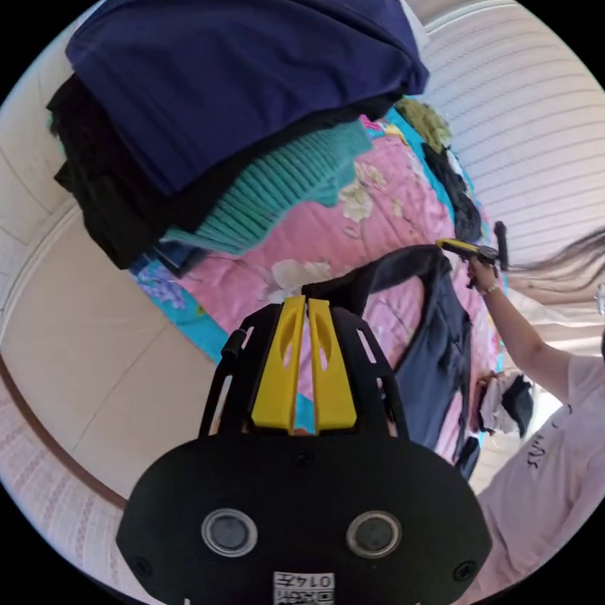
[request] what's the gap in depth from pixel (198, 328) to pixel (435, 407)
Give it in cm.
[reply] 19.3
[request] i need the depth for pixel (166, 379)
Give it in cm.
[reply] 25.4
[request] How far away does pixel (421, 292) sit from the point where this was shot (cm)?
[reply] 45.9
